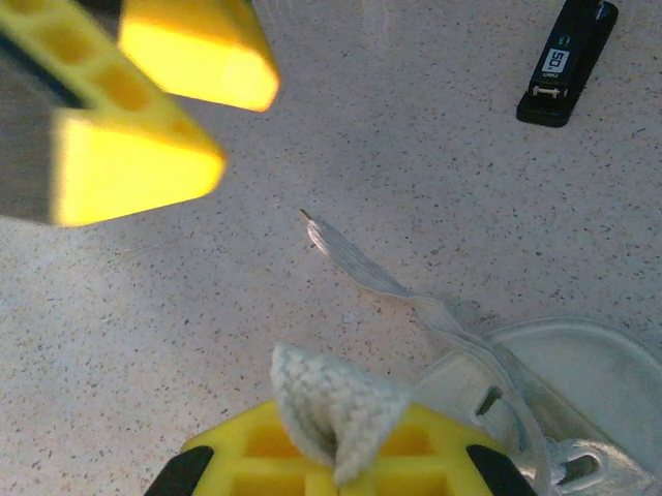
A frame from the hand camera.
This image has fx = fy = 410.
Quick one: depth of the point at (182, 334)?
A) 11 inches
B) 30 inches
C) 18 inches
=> A)
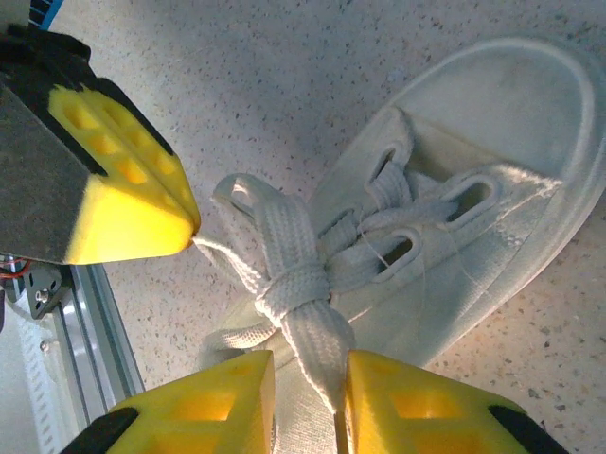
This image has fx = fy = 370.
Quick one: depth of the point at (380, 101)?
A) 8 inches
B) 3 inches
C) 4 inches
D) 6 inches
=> A)
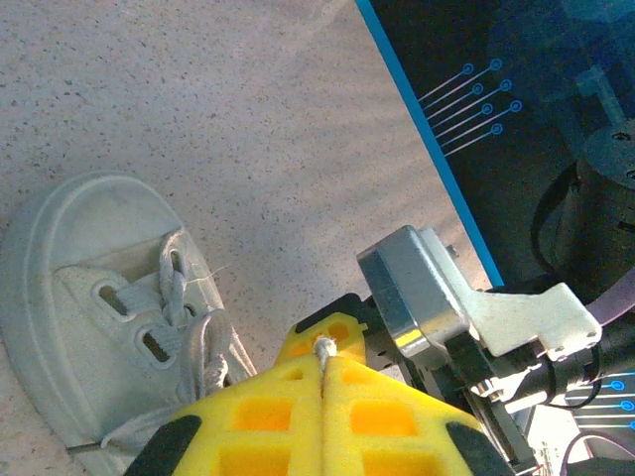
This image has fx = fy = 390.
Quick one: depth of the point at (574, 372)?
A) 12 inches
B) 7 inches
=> B)
